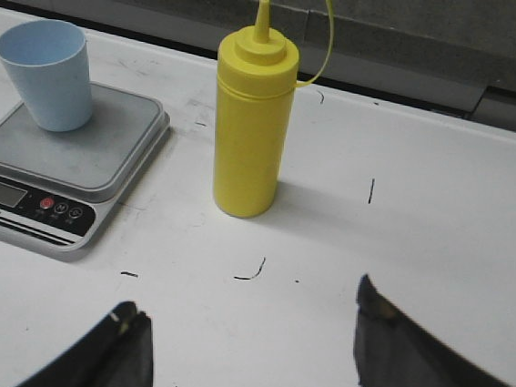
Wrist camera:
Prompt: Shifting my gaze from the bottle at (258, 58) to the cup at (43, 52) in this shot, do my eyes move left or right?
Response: left

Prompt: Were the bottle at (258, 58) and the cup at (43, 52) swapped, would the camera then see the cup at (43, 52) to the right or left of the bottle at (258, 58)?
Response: right

